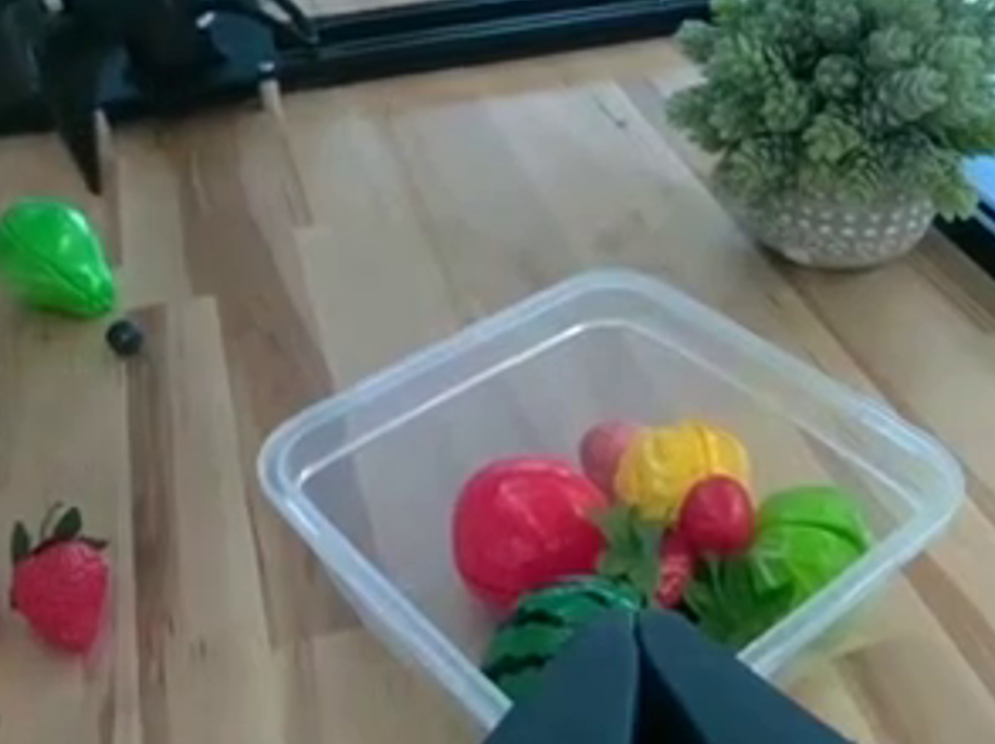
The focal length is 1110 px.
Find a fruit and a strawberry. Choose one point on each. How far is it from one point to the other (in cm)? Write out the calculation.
Fruit: pixel (529, 502), depth ≈ 36.4 cm
Strawberry: pixel (62, 573), depth ≈ 37.3 cm
Gap across the image ≈ 16.0 cm
Depth gap = 37.3 − 36.4 = 0.9 cm
Distance = √(gap across the image² + depth gap²) = √(16.0² + 0.9²) = 16.0 cm
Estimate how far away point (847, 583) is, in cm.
29.9
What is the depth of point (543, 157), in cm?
63.9
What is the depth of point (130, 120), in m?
0.68
